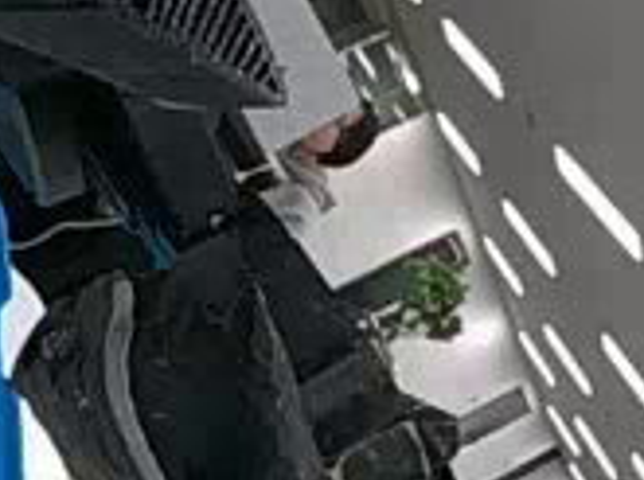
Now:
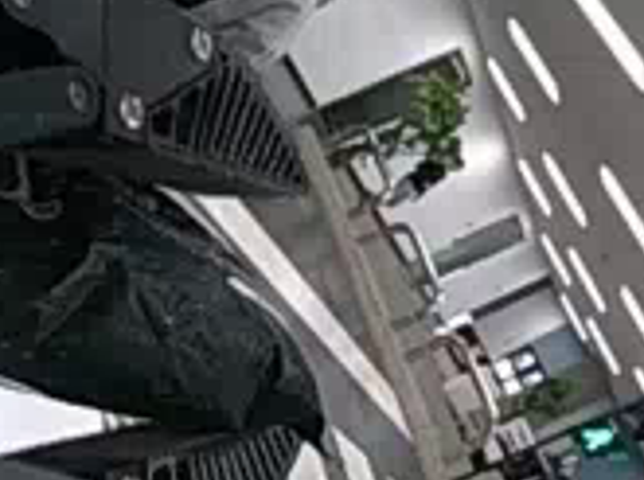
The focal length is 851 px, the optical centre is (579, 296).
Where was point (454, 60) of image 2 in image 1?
[451, 242]
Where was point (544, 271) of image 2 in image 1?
[552, 442]
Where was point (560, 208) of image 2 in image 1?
[563, 377]
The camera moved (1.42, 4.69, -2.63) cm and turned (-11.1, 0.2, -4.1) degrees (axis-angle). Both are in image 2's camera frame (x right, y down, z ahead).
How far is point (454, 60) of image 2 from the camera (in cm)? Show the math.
Same point in image 1: (451, 242)
Lens distortion: small
Without the rotation = (451, 242) rotated by (11.1, -0.2, 4.1) degrees = (454, 63)
Shift in y = 63 - 60 = 3 px, too small to triangulate
Depth by eye ≈ 824.8 cm
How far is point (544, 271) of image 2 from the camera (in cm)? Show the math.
Same point in image 1: (552, 442)
Lens distortion: small
Without the rotation = (552, 442) rotated by (11.1, -0.2, 4.1) degrees = (545, 274)
Shift in y = 274 - 271 = 3 px, too small to triangulate
Depth by eye ≈ 897.6 cm
